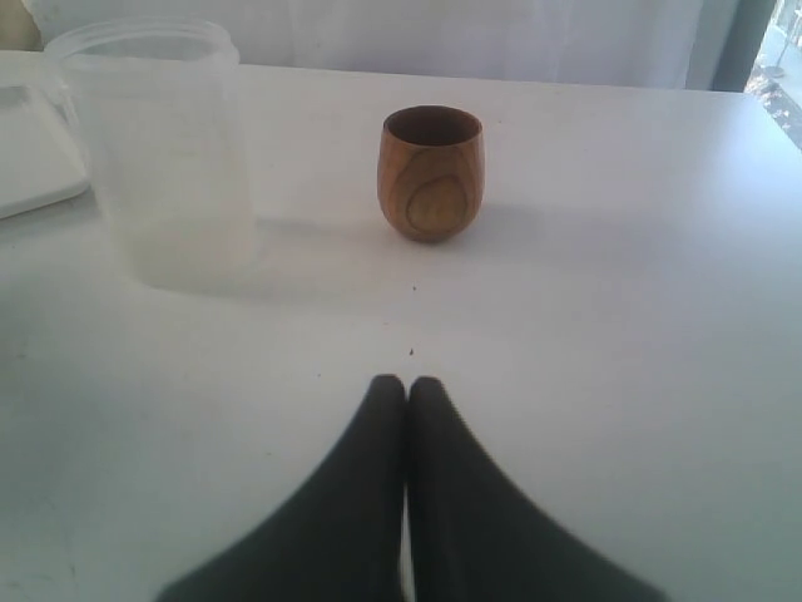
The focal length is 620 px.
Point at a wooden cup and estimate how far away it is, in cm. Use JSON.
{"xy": [427, 195], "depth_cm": 43.1}
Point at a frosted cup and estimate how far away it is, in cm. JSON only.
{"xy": [148, 82], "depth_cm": 32.3}
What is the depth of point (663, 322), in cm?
39.9
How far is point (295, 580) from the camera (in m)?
0.057
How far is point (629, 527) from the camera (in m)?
0.284
